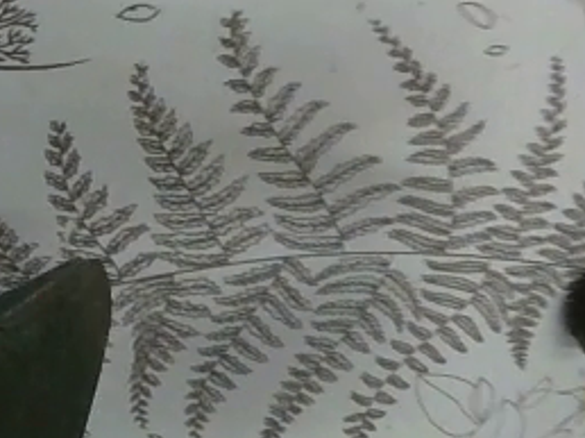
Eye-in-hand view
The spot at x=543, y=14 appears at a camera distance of 18 centimetres.
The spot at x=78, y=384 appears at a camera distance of 14 centimetres.
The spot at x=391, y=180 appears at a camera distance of 19 centimetres.
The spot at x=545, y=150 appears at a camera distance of 20 centimetres.
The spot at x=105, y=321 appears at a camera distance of 16 centimetres.
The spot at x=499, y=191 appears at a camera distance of 20 centimetres.
